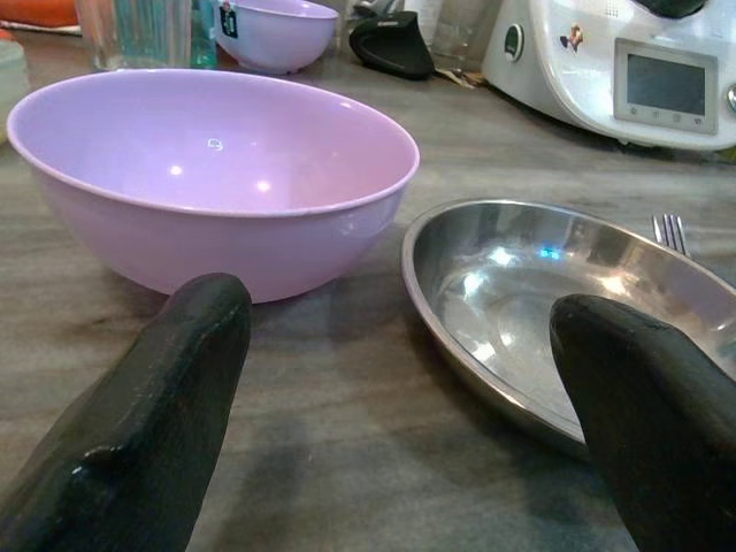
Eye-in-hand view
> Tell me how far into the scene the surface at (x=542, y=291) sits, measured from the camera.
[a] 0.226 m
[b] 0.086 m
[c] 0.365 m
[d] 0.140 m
a
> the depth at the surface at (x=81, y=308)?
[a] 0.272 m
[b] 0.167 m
b
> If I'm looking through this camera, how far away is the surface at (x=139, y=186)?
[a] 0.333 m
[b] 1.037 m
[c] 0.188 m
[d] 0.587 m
c
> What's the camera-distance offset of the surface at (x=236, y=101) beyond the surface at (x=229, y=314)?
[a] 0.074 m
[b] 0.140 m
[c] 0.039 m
b
